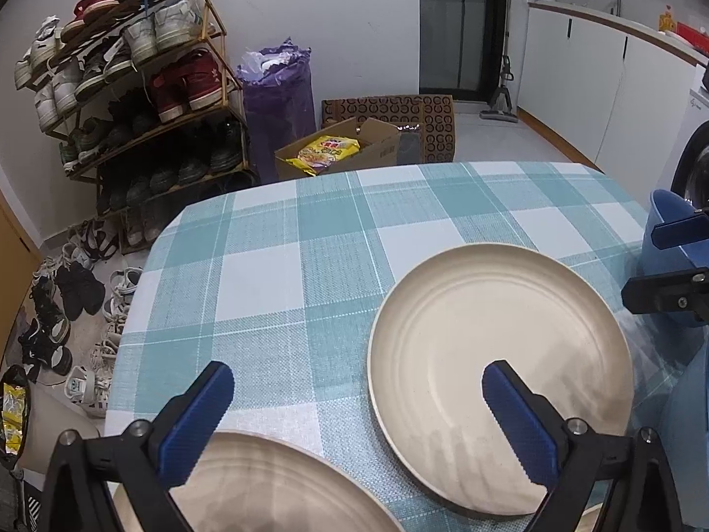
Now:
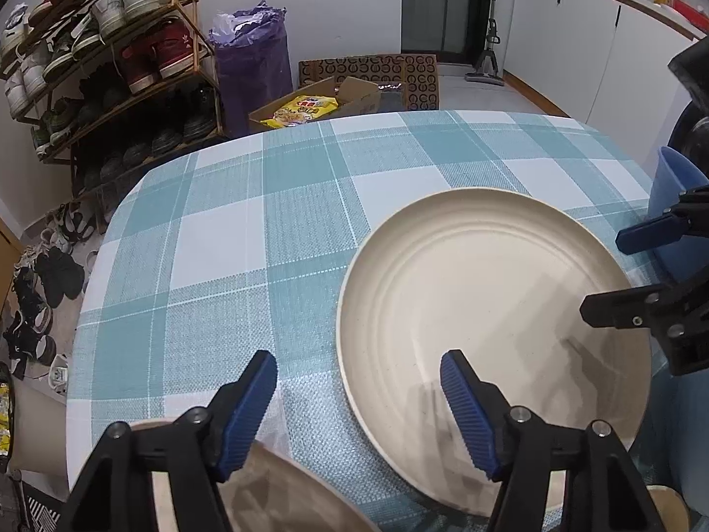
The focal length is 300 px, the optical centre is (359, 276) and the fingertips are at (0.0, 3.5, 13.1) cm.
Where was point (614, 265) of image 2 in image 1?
[605, 309]
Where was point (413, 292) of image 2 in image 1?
[429, 332]
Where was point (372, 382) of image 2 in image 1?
[395, 405]
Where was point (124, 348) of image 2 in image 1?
[170, 368]
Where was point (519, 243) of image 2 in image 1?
[522, 291]
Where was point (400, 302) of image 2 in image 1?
[418, 340]
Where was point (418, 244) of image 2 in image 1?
[437, 290]
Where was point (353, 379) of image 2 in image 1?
[380, 402]
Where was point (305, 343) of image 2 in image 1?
[338, 372]
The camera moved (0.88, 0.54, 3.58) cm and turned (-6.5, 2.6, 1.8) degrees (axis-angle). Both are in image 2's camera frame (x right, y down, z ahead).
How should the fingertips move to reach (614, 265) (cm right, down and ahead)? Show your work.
In image 1: (605, 309)
Lens distortion: too large to triangulate
Estimated depth ~ 15.2 cm
Right of the camera ~ 17.7 cm
Down from the camera ~ -0.7 cm
Offset = (right, down, depth) - fingertips = (17.7, -0.7, 15.2) - (0.0, 3.5, 13.1) = (17.7, -4.2, 2.1) cm
If I closed now, would that point be between the fingertips? no
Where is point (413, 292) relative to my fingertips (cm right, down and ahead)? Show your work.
In image 1: (429, 332)
Lens distortion: small
Corrected for the turn = (429, 332) rotated by (6.5, -2.6, -1.8) degrees = (415, 295)
Parallax in y = 295 - 292 = 3 px, too small to triangulate
Estimated depth ~ 16.8 cm
Right of the camera = (x - centre x) * depth / focal length = (413 - 359) * 16.8 / 300 = 3.0 cm
Down from the camera = (y - centre y) * depth / focal length = (292 - 276) * 16.8 / 300 = 0.9 cm
Offset = (right, down, depth) - fingertips = (3.0, 0.9, 16.8) - (0.0, 3.5, 13.1) = (3.0, -2.6, 3.7) cm
If I closed now, would that point be between the fingertips? no
